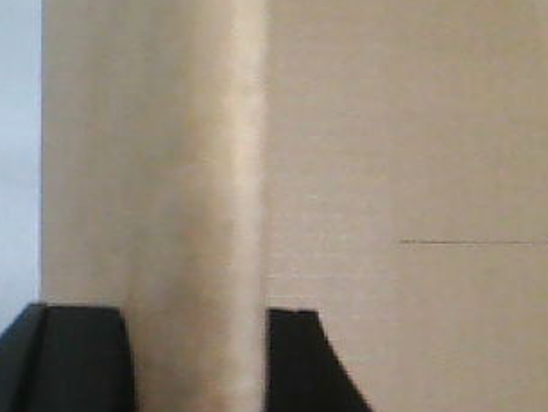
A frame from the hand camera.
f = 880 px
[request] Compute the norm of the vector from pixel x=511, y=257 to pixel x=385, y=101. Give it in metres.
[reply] Roughly 0.081 m in a straight line.
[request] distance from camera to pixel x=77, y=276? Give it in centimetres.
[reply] 14.0 cm, roughly.
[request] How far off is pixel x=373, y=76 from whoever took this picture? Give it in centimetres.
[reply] 34.7 cm from the camera.
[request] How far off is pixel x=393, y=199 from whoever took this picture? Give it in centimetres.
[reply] Around 35.0 cm.
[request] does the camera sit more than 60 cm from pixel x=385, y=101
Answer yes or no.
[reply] no
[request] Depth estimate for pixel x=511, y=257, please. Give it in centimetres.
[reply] 36.9 cm.
